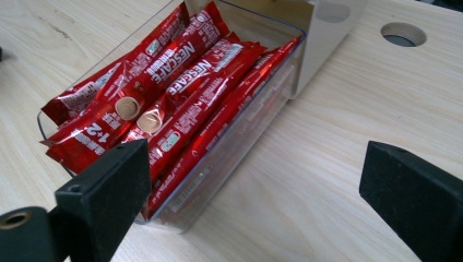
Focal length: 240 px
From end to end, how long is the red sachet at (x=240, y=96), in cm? 13.3
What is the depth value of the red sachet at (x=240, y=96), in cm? 14.7
